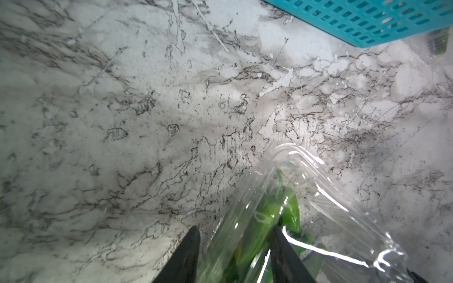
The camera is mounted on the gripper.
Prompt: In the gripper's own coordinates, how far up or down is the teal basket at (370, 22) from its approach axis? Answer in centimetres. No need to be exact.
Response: 12 cm up

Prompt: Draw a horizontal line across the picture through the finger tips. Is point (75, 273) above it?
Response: no

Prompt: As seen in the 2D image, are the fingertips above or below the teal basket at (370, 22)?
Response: below

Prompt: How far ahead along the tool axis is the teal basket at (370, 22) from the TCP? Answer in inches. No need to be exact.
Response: 4 in

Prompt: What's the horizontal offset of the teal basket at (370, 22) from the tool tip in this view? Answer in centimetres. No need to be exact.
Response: 13 cm to the right

